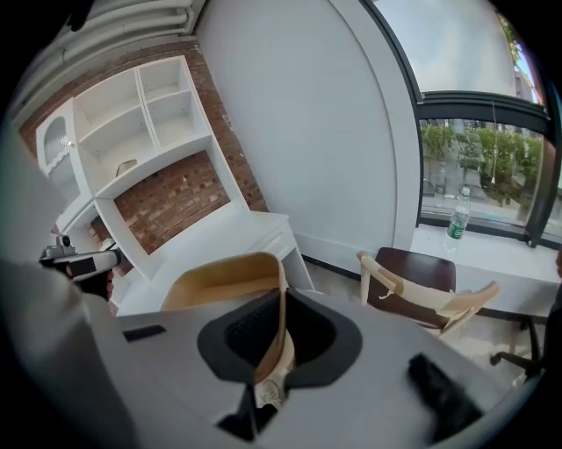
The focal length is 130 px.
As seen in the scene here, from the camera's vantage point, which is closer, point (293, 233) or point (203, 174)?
point (203, 174)

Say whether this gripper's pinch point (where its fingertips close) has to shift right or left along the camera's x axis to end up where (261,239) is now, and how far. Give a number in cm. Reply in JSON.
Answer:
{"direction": "left", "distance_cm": 7.7}

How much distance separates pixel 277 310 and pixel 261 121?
3.286ft

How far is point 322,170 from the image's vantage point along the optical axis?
2.212ft

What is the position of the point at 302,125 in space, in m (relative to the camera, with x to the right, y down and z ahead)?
(0.098, -0.513, 0.592)

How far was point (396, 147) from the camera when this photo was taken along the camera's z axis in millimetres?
362

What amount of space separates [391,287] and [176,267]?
807 mm

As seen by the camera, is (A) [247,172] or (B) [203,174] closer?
(B) [203,174]

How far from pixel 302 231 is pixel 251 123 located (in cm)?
92.8

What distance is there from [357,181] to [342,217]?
0.804 ft

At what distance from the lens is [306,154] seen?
0.69 metres

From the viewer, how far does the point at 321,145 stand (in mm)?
591

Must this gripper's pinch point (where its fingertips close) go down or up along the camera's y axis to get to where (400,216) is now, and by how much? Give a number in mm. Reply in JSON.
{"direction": "up", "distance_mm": 89}

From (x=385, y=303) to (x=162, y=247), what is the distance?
122.1cm

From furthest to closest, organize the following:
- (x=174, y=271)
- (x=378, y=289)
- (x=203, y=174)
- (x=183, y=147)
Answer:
(x=203, y=174), (x=183, y=147), (x=174, y=271), (x=378, y=289)

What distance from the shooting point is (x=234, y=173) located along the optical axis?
1.04m

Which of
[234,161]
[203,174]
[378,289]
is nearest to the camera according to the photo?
[378,289]

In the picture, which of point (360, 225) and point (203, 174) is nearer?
point (360, 225)

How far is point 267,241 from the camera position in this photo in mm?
510

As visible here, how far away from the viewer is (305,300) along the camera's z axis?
8.7 centimetres

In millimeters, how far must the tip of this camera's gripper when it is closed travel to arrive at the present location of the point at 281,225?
441

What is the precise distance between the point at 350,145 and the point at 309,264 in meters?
1.06

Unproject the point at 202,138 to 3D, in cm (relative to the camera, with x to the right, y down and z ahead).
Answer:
(-45.2, -47.5, 59.3)

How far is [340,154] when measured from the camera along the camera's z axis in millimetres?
556

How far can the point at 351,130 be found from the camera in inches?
17.90

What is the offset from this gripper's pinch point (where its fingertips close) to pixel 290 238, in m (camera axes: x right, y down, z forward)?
(0.036, 0.009, 0.481)

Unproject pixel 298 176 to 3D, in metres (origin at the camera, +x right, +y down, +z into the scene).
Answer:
(0.093, -0.307, 0.820)
